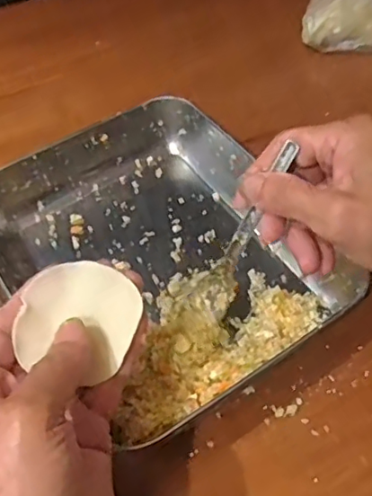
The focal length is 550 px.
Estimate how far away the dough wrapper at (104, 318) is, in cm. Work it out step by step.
Edge pixels: (13, 323), (139, 323)
Physical size ≈ 6.5 cm
Size in the image = 139 - 13 = 126 px
Distance from the camera = focal length · physical size / size in the image = 550 · 6.5 / 126 = 28.4 cm
